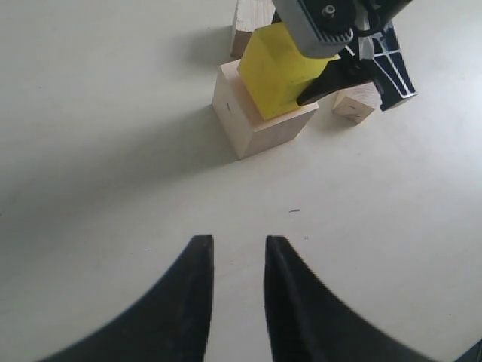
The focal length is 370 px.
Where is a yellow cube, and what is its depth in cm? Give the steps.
Position in the image: (275, 72)
Edge pixels: (245, 50), (301, 91)
Apparent size = √((301 − 245)² + (91 − 50)²) = 69 px
Actual size ≈ 6.1 cm
Depth = focal length × actual size ÷ apparent size = 370 × 6.1 ÷ 69 = 32.7 cm
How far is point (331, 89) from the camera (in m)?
0.304
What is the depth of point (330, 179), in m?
0.442
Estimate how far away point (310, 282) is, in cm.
8.7
